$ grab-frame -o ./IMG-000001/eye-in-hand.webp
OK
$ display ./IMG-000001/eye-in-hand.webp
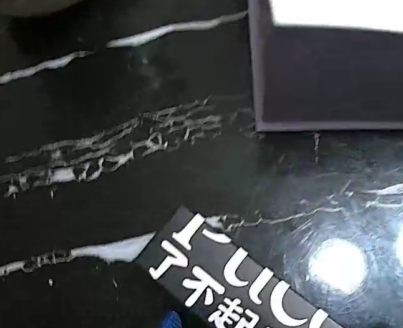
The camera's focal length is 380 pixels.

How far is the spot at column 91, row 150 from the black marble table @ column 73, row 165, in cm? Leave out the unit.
1.0
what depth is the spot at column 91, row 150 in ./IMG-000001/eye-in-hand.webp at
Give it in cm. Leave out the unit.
15.5
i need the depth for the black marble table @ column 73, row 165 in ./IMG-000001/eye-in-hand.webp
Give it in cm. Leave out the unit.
15.4
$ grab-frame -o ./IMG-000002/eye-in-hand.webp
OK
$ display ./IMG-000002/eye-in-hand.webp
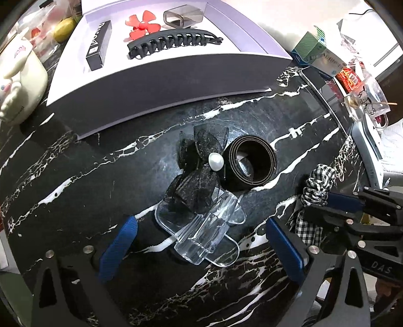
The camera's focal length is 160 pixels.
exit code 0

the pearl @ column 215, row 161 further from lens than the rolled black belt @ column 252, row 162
No
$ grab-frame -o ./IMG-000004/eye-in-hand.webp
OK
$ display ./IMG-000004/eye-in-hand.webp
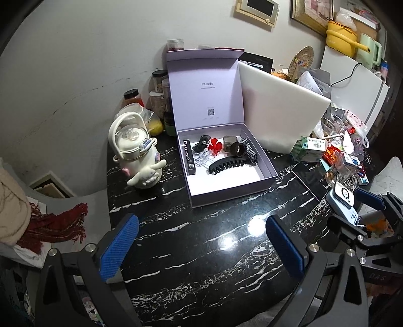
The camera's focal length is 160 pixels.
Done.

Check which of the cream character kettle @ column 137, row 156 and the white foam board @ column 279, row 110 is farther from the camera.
white foam board
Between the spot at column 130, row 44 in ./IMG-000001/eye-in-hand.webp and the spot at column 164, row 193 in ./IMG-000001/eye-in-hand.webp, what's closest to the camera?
spot at column 164, row 193 in ./IMG-000001/eye-in-hand.webp
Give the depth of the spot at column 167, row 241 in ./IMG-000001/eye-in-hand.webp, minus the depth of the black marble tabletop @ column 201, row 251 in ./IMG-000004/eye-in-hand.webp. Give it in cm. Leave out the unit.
-17.1
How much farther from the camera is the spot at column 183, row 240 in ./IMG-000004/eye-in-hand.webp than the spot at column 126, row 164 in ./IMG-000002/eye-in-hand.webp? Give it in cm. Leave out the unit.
19.7
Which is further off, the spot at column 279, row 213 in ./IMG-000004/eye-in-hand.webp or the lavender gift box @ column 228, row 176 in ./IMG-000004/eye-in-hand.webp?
lavender gift box @ column 228, row 176 in ./IMG-000004/eye-in-hand.webp
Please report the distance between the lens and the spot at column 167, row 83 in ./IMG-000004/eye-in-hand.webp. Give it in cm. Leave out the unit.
40.0
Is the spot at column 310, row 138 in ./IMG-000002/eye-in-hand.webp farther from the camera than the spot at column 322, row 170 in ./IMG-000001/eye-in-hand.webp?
Yes
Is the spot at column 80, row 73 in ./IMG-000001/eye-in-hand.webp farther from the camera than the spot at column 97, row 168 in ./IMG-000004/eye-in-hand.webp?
No
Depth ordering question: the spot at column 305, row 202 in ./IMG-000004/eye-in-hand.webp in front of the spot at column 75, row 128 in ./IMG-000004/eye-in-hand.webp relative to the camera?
Yes
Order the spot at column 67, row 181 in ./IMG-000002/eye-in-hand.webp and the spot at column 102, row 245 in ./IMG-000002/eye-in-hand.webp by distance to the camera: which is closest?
spot at column 102, row 245 in ./IMG-000002/eye-in-hand.webp
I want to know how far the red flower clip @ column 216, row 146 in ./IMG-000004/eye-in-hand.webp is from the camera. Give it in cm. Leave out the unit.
45.6
